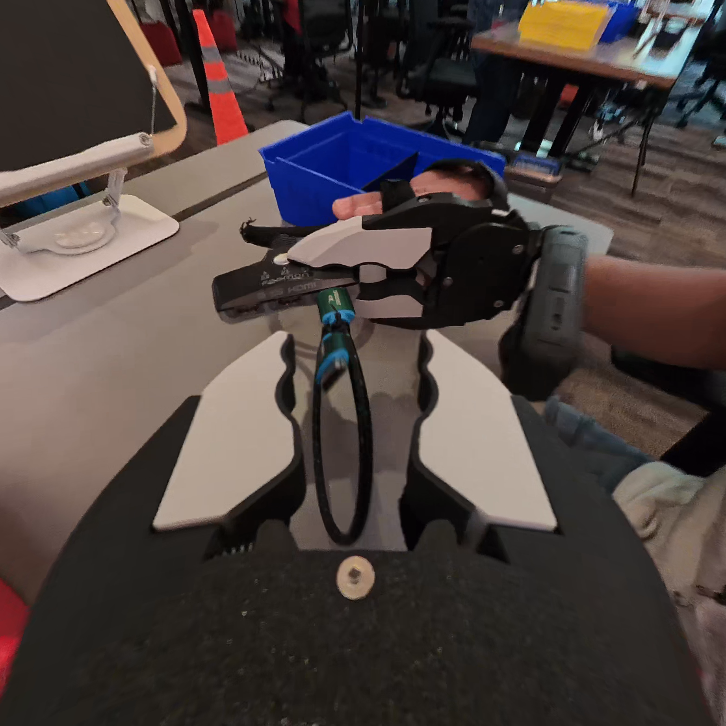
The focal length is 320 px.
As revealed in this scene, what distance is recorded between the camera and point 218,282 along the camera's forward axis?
204 mm

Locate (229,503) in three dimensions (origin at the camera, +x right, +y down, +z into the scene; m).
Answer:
(-0.027, 0.028, 0.063)

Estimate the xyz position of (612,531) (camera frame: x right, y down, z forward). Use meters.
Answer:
(0.046, 0.031, 0.060)

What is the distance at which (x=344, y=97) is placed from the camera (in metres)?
2.947

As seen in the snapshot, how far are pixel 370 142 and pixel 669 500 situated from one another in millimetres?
641

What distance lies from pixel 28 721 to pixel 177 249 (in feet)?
1.715

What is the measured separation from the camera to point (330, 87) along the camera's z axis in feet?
8.741

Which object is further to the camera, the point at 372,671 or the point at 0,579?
the point at 0,579

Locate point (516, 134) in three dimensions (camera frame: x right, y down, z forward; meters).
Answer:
(1.176, -1.774, 2.428)

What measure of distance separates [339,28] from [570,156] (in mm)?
1922

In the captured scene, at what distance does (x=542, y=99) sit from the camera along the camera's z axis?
1.367 m

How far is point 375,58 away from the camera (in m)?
2.919

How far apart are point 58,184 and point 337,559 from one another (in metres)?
0.480

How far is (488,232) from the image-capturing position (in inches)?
7.02

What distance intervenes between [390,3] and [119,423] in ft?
13.446

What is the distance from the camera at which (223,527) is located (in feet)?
0.199

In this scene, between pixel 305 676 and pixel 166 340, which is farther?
pixel 166 340

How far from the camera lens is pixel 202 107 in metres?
2.517

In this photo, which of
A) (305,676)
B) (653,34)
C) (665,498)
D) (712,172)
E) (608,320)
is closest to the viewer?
(305,676)

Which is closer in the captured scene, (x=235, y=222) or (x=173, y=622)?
(x=173, y=622)

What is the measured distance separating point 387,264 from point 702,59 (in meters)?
4.393

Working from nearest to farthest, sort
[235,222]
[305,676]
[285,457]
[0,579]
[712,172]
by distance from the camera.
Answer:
1. [305,676]
2. [285,457]
3. [0,579]
4. [235,222]
5. [712,172]

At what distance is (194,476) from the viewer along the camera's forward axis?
6.8 centimetres
